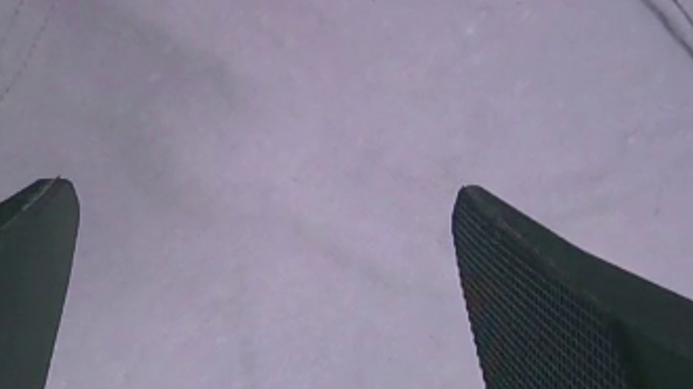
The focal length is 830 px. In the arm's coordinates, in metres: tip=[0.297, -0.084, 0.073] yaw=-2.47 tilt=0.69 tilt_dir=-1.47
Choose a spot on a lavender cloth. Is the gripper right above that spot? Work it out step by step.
Lavender cloth: pixel (269, 5)
Where the gripper would land: (162, 109)
Offset right in the picture: about 0.028 m
Offset up in the picture: about 0.024 m
Picture right, in the arm's axes = (cos(yaw), sin(yaw)) = (cos(-2.47), sin(-2.47)) = (-0.783, -0.622)
Picture up, in the arm's axes = (-sin(yaw), cos(yaw)) = (0.622, -0.783)
Move = offset right * picture right + offset up * picture up = 0.028 * (-0.783, -0.622) + 0.024 * (0.622, -0.783) = (-0.007, -0.036) m
Target = tip + move = (0.297, -0.084) + (-0.007, -0.036) = (0.290, -0.120) m
Distance to move = sqrt((-0.007)^2 + (-0.036)^2) = 0.037 m
Lined up (within 0.02 m)? 0.037 >= 0.02, so no
